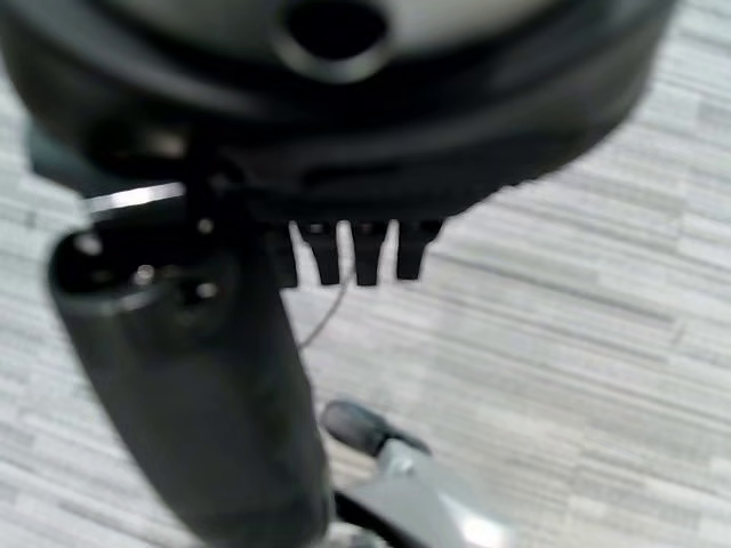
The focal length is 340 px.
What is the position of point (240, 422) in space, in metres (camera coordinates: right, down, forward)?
(-0.026, 0.028, 0.069)

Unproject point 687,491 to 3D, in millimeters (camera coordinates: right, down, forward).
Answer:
(537, 351, 567)

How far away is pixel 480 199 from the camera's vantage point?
66 millimetres

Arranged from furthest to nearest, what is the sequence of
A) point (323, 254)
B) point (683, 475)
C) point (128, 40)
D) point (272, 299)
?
1. point (683, 475)
2. point (323, 254)
3. point (272, 299)
4. point (128, 40)

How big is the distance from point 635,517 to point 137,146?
81.9cm

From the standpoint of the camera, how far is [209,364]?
2.43 inches

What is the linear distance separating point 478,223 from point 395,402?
1.180 feet

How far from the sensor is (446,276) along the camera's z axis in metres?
0.63

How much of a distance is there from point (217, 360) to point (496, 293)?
2.030ft

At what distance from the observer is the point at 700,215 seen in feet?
2.04

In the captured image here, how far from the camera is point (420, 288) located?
629 millimetres

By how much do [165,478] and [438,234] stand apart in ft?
0.31

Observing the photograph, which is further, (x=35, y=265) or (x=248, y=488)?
(x=35, y=265)

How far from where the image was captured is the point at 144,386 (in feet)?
0.20

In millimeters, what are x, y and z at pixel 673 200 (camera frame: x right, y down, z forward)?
(562, -153, 630)

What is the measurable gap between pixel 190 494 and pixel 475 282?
0.60 meters

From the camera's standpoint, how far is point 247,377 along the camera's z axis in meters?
0.07

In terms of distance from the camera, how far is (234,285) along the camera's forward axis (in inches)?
2.42

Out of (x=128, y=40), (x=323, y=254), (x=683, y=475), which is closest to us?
(x=128, y=40)

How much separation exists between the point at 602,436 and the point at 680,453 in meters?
0.13

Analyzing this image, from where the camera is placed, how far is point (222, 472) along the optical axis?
0.240ft

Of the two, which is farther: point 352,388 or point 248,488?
point 352,388
